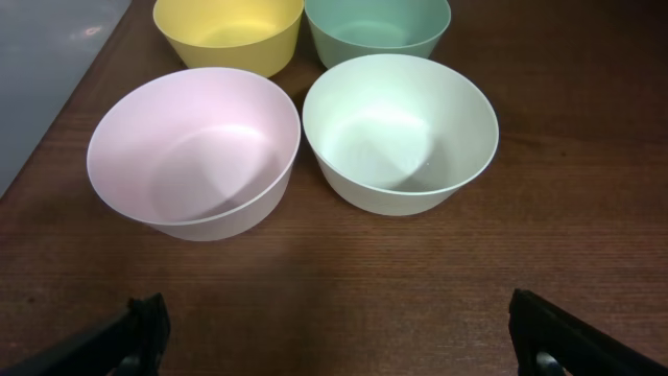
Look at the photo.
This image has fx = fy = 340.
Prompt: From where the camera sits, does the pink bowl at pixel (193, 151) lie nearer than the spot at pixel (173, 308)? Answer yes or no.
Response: No.

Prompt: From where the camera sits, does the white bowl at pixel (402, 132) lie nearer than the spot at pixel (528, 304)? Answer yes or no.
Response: No.

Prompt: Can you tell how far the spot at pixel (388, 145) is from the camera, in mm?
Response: 254 millimeters.

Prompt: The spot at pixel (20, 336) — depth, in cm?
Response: 17.8 centimeters.

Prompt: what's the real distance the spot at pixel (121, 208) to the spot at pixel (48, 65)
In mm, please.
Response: 166 millimeters.

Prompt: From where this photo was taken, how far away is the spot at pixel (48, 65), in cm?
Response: 25.5 centimeters.

